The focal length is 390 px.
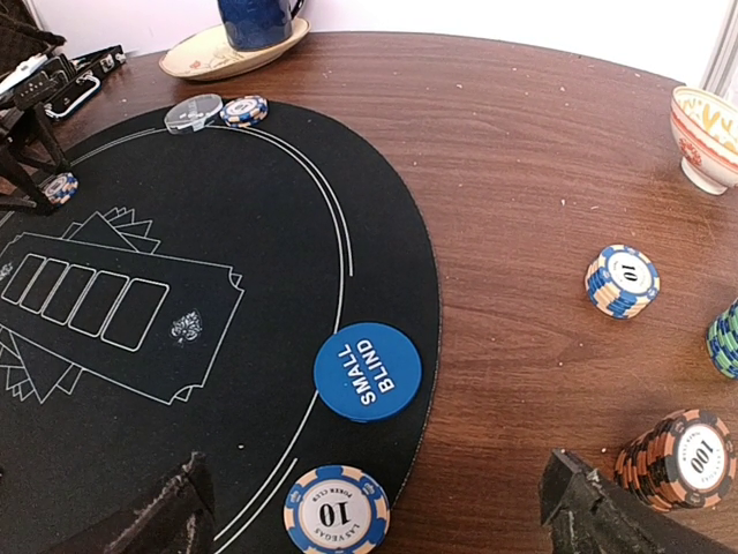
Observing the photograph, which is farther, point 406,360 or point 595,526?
point 406,360

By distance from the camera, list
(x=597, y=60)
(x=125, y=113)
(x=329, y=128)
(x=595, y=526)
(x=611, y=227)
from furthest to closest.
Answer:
(x=597, y=60) → (x=125, y=113) → (x=329, y=128) → (x=611, y=227) → (x=595, y=526)

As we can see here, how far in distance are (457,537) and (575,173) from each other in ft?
0.819

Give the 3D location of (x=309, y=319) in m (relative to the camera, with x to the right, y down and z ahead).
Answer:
(-0.033, 0.023, 0.195)

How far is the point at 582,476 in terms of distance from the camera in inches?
2.89

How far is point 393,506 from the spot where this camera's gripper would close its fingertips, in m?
0.063

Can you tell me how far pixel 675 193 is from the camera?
0.803 feet

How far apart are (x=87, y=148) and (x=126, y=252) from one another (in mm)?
213

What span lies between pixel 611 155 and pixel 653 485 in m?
0.258

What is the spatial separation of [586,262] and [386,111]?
20.5 centimetres

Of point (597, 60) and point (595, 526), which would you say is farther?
point (597, 60)

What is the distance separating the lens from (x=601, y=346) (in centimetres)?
17.7

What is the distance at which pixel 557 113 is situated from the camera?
0.311 meters

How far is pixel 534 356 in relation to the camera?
178 millimetres

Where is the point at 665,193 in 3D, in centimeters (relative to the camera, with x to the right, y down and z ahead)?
(22.9, -6.4, 24.5)

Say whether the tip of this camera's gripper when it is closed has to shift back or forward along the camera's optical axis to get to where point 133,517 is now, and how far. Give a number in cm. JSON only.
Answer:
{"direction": "back", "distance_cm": 3.4}

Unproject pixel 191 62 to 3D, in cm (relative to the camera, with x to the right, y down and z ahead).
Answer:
(-23.6, -27.2, 41.7)

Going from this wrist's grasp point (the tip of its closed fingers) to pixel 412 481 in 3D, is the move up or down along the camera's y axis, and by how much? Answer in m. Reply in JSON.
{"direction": "down", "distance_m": 0.032}

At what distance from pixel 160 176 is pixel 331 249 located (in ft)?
0.572

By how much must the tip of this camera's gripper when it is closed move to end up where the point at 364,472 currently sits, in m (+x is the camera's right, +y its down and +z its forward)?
(-0.006, 0.028, 0.056)

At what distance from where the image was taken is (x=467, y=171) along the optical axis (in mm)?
262

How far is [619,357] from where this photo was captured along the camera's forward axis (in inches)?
6.79

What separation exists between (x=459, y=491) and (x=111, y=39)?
0.813 m

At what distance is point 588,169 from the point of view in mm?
262

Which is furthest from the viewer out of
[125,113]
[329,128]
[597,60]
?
[597,60]

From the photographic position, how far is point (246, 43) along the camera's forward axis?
40.0 cm

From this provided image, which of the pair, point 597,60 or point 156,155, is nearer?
point 156,155
